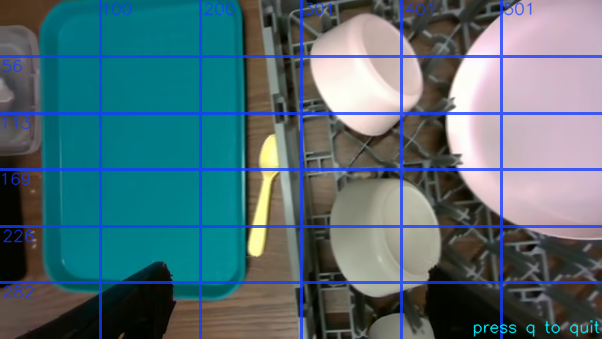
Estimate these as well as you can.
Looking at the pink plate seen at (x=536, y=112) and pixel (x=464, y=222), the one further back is pixel (x=464, y=222).
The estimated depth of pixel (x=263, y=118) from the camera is 403 mm.
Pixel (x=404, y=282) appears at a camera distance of 261 mm.
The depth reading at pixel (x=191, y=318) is 419 mm.
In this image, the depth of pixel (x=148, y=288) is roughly 81 mm.
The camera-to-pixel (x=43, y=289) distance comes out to 458 mm.
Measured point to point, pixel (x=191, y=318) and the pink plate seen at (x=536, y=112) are 462 mm apart.
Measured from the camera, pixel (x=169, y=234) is 421 mm away.
